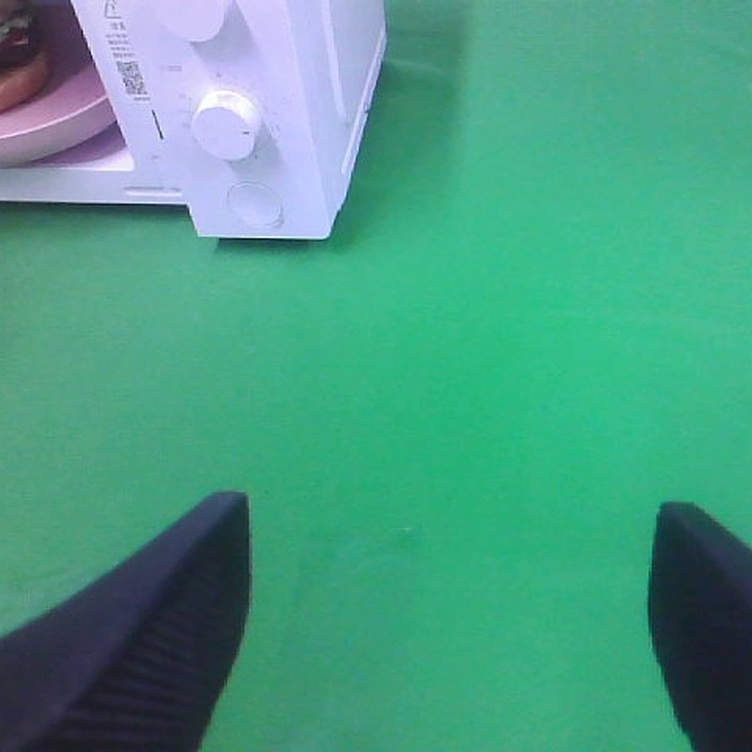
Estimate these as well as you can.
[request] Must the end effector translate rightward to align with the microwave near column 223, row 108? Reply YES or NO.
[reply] NO
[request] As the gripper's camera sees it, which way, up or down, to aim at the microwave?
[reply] up
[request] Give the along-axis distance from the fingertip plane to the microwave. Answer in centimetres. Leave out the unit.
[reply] 35.9
